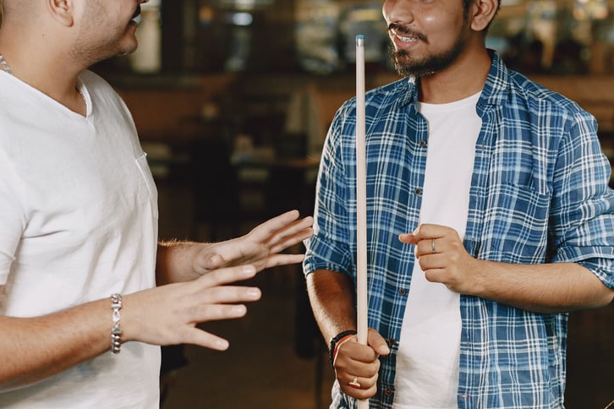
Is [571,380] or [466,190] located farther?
[571,380]

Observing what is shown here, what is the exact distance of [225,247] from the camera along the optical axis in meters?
1.68

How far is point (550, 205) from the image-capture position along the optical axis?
6.09 ft

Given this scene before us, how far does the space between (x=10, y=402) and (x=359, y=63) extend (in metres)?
0.72

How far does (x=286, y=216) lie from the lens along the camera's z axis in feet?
5.52

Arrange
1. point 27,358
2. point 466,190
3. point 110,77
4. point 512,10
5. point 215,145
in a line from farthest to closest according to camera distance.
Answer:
point 512,10
point 110,77
point 215,145
point 466,190
point 27,358

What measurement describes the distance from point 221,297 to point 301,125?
1011 centimetres

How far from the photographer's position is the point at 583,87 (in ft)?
38.8

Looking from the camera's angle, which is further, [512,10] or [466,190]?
[512,10]

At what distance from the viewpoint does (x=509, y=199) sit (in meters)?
1.82

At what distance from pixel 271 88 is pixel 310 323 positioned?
9.94m

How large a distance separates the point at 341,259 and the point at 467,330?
13.1 inches

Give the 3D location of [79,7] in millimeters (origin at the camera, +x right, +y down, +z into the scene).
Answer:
(-338, -294, 1449)

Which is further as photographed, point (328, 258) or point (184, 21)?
point (184, 21)

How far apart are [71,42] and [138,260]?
361mm

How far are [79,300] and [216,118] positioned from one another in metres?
9.39

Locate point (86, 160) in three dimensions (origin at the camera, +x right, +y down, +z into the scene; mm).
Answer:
(-335, -67, 1492)

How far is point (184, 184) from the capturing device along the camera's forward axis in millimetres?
11975

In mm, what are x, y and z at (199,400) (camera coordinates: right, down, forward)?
(-502, 917, 4585)

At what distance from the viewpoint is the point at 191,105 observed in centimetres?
1273

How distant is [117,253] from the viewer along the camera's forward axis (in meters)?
1.52

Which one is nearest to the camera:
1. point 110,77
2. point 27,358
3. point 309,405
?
point 27,358

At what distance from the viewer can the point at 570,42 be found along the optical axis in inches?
548
